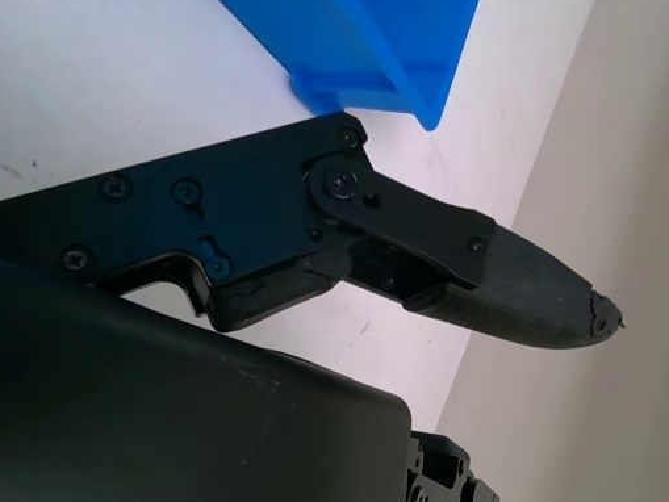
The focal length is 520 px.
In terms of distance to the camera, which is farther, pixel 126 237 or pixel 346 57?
pixel 346 57

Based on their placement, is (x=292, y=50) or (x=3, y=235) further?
(x=292, y=50)

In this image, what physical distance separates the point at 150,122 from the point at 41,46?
0.148ft

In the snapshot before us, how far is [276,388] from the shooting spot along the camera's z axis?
0.070 meters

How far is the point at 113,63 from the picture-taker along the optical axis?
8.10 inches

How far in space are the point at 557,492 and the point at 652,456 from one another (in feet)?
0.297

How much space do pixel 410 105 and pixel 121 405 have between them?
224 millimetres

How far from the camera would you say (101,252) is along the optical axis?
73 millimetres

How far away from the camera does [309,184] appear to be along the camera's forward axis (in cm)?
8.4

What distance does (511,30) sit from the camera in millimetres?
498

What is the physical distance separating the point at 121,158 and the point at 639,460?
0.482 m

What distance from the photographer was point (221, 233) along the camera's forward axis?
7.9 cm

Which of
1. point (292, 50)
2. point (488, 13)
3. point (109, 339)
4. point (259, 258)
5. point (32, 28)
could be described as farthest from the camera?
point (488, 13)

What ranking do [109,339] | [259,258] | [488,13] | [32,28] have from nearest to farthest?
[109,339], [259,258], [32,28], [488,13]

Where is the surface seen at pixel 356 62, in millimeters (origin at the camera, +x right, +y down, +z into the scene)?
(11, -88, 244)

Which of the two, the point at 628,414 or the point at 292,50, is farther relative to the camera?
the point at 628,414

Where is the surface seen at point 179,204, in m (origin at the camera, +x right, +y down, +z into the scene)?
(-0.022, -0.007, 0.078)

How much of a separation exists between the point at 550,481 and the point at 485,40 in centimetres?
41.3

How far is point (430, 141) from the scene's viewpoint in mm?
410

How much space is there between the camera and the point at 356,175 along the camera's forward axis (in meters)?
0.087

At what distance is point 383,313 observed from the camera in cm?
39.0

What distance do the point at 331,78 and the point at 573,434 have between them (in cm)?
40.7

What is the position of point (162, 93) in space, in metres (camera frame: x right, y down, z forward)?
(-0.071, -0.065, 0.223)
